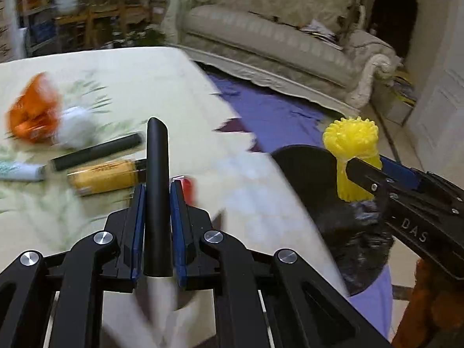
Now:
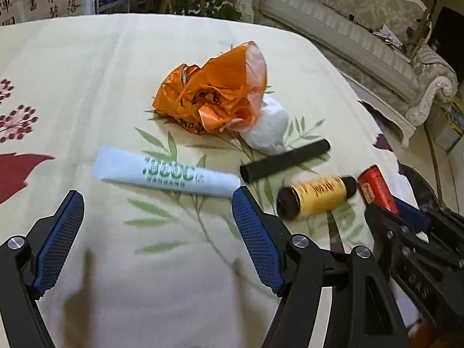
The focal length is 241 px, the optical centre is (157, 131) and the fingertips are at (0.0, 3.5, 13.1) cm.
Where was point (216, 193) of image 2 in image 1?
[28, 178]
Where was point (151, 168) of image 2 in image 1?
out of view
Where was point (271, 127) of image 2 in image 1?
[67, 129]
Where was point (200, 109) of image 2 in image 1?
[21, 124]
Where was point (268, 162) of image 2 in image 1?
[72, 155]
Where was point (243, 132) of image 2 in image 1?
[52, 136]
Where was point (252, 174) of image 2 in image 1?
[59, 164]
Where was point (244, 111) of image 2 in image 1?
[47, 121]
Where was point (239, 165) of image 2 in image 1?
[50, 159]
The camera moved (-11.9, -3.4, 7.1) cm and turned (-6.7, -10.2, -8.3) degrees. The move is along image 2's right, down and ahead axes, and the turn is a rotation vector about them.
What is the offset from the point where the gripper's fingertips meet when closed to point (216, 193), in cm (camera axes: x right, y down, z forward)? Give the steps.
Same point in image 1: (28, 178)
Lens distortion: too large to triangulate
Estimated depth ≈ 14.1 cm
Right of the camera ≈ 3.6 cm
Down from the camera ≈ 3.8 cm
From the fingertips = (right, down, depth) - fingertips = (3.6, 3.8, 14.1) - (0.0, 3.5, 13.1) = (3.6, 0.3, 1.0) cm
Between the fingers? maybe
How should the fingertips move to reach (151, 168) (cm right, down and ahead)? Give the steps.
Same point in image 1: out of view, so can't triangulate
Estimated depth ≈ 14.9 cm
Right of the camera = (x - centre x) · depth / focal length = (151 - 157) · 14.9 / 241 = -0.4 cm
Down from the camera = (y - centre y) · depth / focal length = (168 - 131) · 14.9 / 241 = 2.3 cm
From the fingertips = (right, down, depth) - fingertips = (-0.4, 2.3, 14.9) - (0.0, 3.5, 13.1) = (-0.4, -1.2, 1.8) cm
Between the fingers? no
